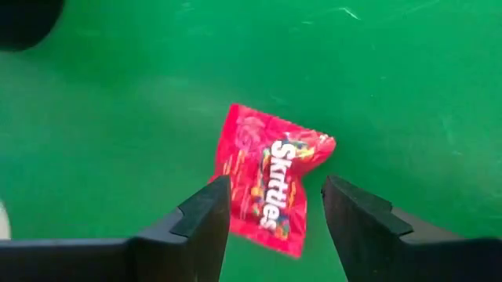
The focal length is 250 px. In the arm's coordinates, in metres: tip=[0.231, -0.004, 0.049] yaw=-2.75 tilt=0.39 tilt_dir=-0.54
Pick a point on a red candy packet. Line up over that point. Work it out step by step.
Red candy packet: pixel (271, 184)
Where the gripper would land: (290, 169)
Offset right in the picture ≈ -0.011 m
Offset up in the picture ≈ -0.009 m
Picture right, in the arm's axes = (cos(yaw), sin(yaw)) = (cos(-2.75), sin(-2.75)) = (-0.924, -0.382)
Picture up, in the arm's axes = (-sin(yaw), cos(yaw)) = (0.382, -0.924)
Move = offset right × picture right + offset up × picture up = -0.011 × (-0.924, -0.382) + (-0.009) × (0.382, -0.924) = (0.007, 0.013) m
New position = tip + move = (0.231, -0.004) + (0.007, 0.013) = (0.238, 0.009) m
Length of the move = √(0.007² + 0.013²) = 0.015 m
Already lined up (within 0.02 m)? 0.015 < 0.02, so yes
